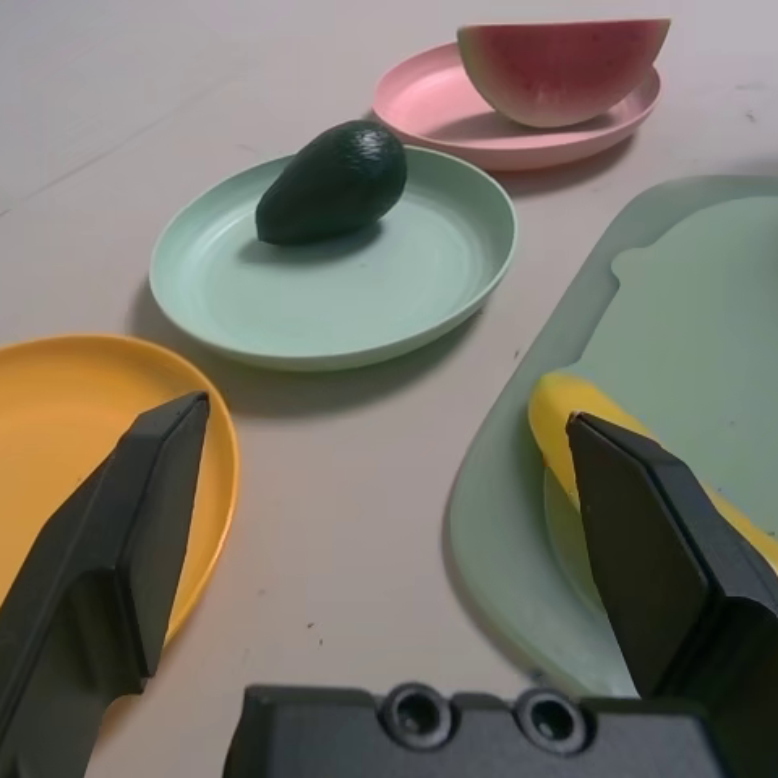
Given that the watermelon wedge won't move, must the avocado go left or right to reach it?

Right

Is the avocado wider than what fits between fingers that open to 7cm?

No

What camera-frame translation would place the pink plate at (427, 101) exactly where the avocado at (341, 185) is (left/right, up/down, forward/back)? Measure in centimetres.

6.6cm left; 10.6cm down; 13.1cm back

